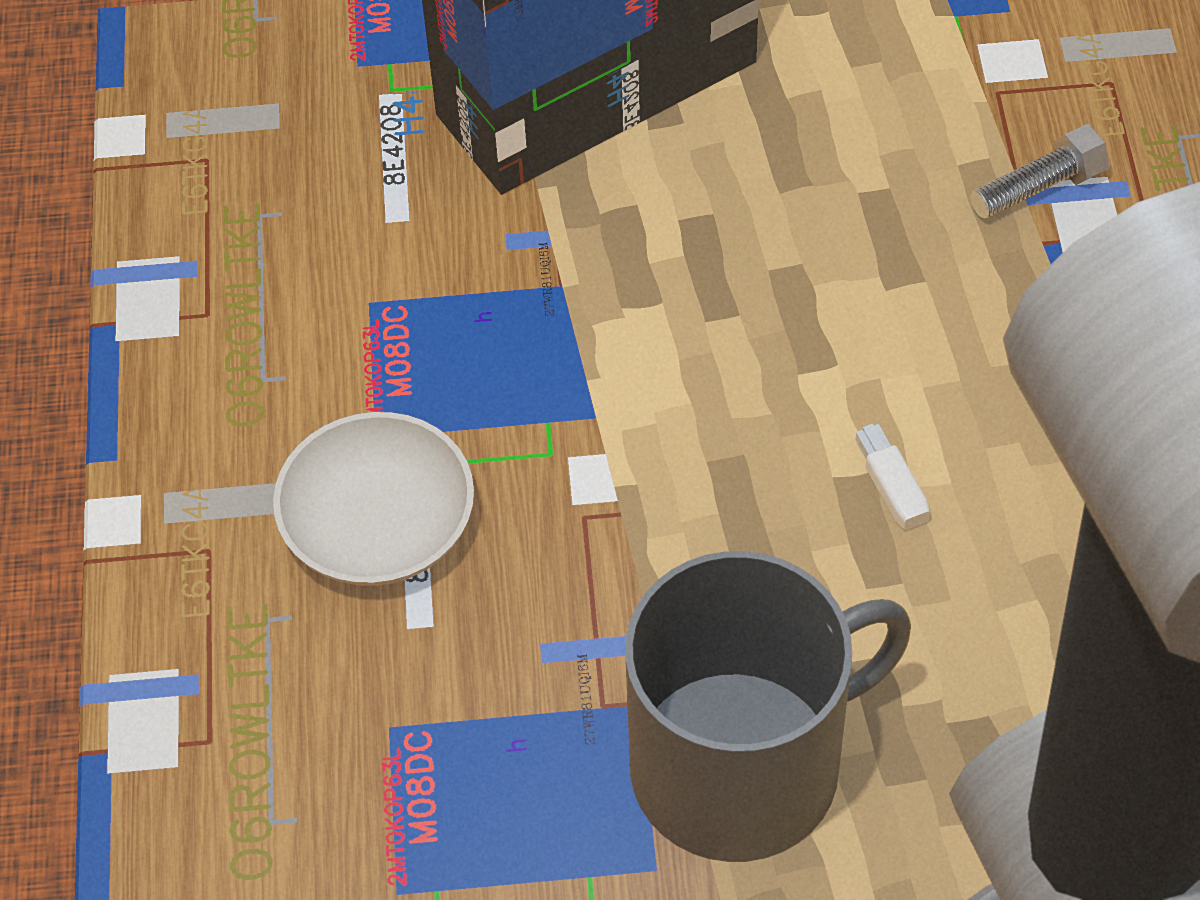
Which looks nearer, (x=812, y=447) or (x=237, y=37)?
(x=812, y=447)

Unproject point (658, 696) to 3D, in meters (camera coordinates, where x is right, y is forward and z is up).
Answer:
(0.026, 1.131, -0.108)

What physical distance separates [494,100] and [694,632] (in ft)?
0.971

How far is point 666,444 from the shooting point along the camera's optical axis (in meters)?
1.218

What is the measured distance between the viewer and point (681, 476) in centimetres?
120.8

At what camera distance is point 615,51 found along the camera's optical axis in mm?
1268

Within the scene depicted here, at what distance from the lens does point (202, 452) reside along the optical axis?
122.3cm

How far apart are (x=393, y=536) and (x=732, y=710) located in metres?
0.180

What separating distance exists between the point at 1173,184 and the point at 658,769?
1.455 ft

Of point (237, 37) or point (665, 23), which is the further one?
point (237, 37)

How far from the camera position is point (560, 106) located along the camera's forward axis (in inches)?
50.22

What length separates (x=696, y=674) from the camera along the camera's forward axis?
44.86 inches

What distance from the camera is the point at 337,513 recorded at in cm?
119.8

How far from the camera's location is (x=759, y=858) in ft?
3.611

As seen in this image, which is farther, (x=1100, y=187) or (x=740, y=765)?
(x=1100, y=187)

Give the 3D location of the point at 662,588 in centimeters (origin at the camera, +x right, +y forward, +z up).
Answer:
(2.6, 105.6, -5.7)

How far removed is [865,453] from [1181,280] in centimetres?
56.0

